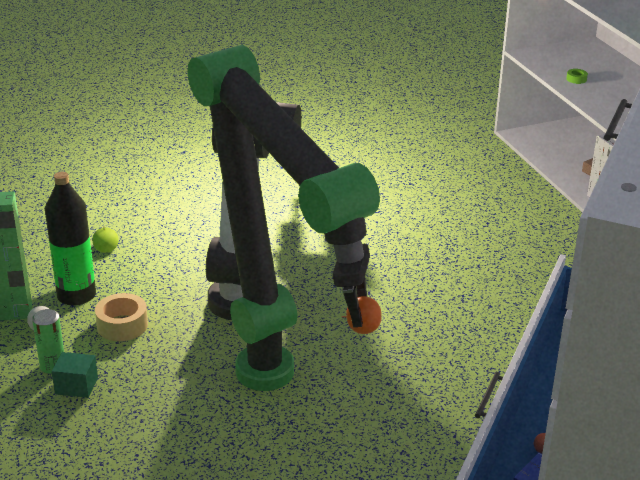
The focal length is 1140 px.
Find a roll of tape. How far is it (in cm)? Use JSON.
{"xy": [121, 325], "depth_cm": 242.6}
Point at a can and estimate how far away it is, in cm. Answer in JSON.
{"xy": [47, 338], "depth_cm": 229.9}
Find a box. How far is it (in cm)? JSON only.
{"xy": [75, 374], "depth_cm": 226.3}
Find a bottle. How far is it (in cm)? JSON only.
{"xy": [69, 243], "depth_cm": 246.6}
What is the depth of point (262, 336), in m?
2.244
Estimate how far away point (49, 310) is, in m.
2.315
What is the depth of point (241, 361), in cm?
234.1
